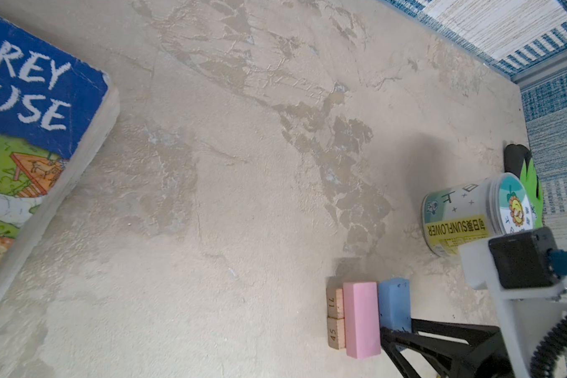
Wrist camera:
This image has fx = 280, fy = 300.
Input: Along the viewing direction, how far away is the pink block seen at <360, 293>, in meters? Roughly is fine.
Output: 0.25 m
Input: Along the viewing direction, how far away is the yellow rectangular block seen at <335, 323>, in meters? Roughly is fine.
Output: 0.26 m
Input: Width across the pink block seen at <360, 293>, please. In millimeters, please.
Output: 31 mm
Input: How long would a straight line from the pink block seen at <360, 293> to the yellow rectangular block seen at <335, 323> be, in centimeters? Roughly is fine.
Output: 3 cm
